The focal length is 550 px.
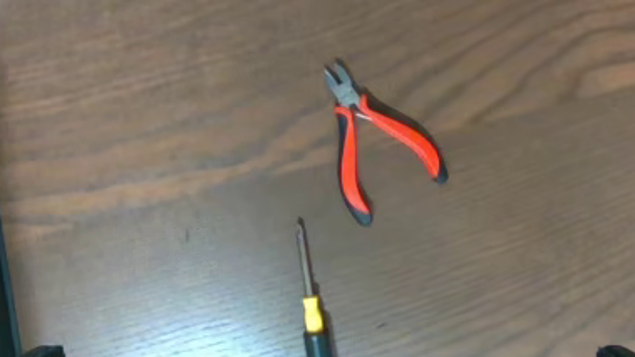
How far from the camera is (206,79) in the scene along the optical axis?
37.4cm

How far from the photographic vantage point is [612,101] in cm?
38.2

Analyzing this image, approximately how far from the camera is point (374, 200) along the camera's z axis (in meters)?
0.378

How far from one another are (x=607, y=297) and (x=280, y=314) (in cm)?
23.5

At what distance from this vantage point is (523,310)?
15.08 inches

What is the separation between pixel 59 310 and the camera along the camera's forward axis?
1.225ft

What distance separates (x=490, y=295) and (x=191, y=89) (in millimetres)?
253

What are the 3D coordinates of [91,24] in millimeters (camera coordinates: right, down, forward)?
(-153, -104, 371)

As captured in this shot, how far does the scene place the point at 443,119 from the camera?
37.9cm

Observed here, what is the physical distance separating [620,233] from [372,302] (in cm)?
18.5

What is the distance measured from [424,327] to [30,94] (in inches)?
12.41

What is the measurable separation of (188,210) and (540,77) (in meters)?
0.262

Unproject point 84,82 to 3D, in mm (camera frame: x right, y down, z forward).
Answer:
(-158, -65, 372)

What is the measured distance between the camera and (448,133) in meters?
0.379

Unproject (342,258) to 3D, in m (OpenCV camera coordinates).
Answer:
(0.018, 0.056, 0.378)

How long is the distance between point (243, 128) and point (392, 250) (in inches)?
5.26

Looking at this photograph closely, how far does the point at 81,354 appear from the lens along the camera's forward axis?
374 mm

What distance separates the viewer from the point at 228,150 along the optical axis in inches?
14.76
